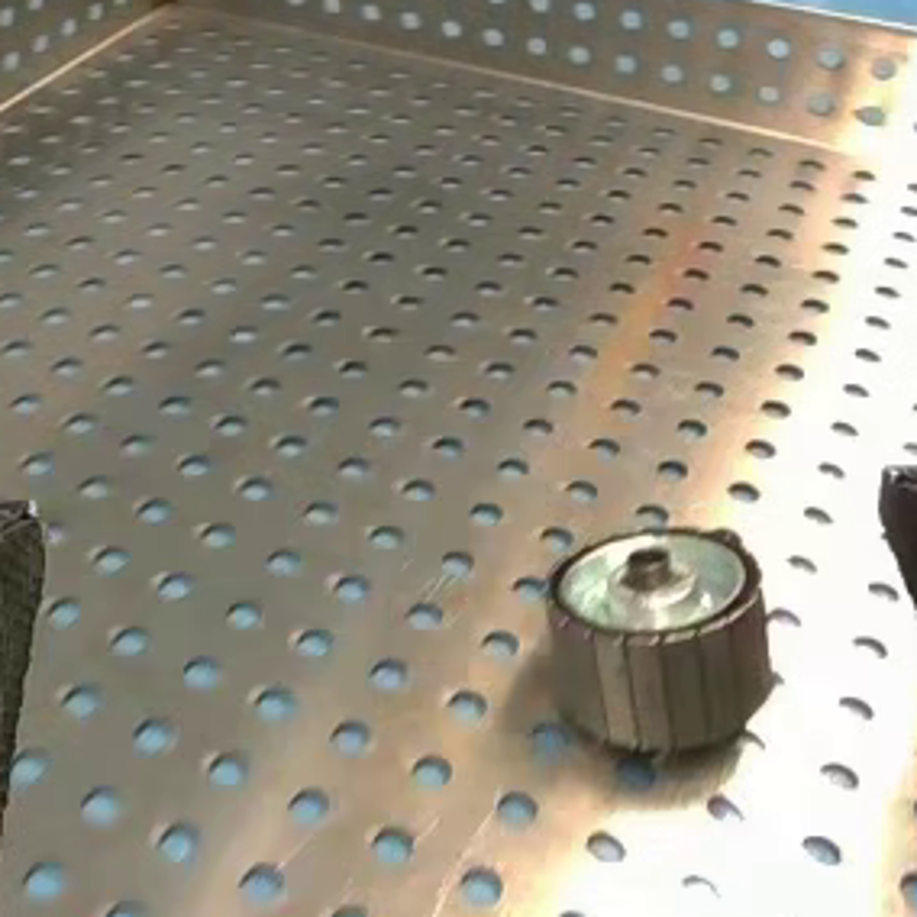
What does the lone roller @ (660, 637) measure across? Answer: 3.6 cm.
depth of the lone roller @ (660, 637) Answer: 19.9 cm.
